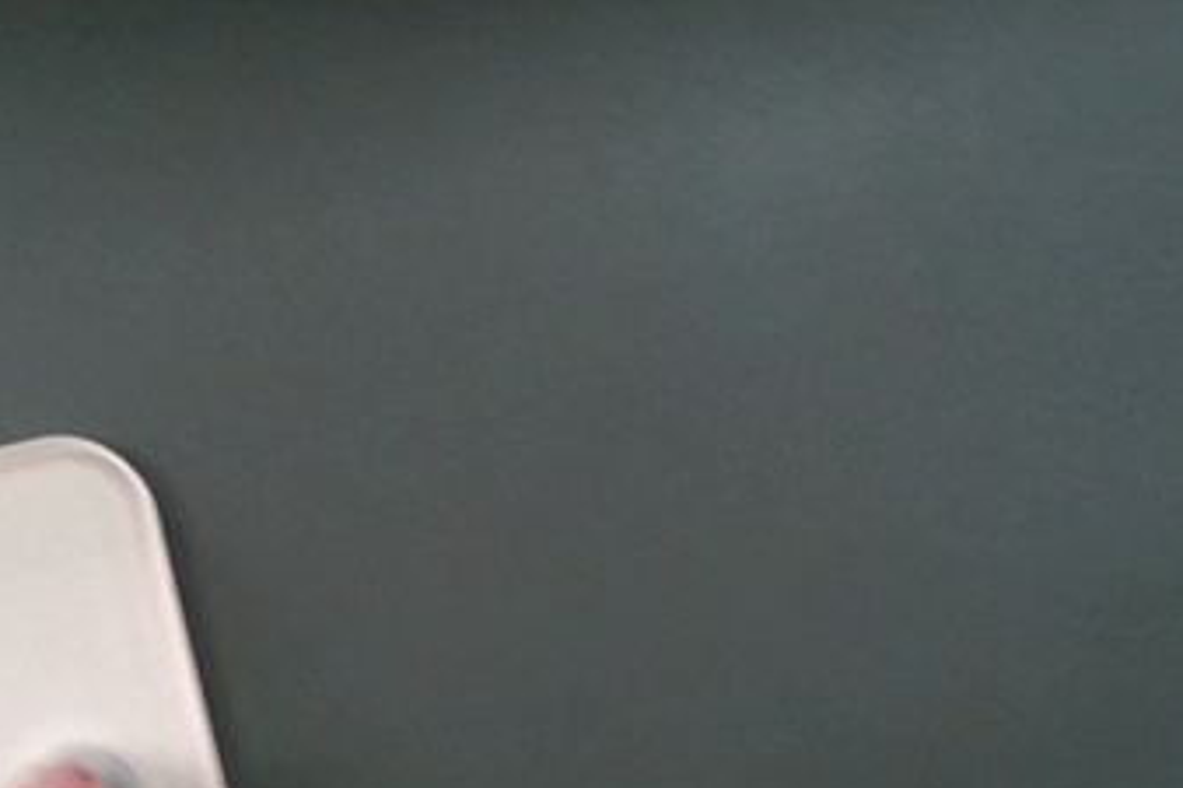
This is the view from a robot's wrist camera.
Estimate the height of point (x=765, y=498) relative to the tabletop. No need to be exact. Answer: 0 millimetres.
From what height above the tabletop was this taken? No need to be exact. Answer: 548 millimetres.
